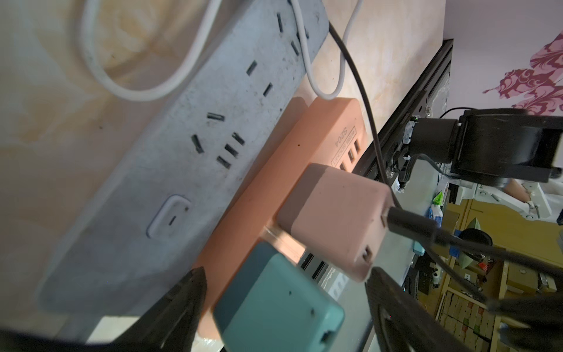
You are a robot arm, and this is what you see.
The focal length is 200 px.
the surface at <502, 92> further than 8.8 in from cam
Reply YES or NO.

YES

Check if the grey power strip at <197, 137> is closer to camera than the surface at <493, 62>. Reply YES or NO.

YES

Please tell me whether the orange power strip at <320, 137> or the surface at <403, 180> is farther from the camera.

surface at <403, 180>

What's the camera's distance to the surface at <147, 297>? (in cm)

7.9

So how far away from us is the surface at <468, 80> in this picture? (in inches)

19.6

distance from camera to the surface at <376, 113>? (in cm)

26.1

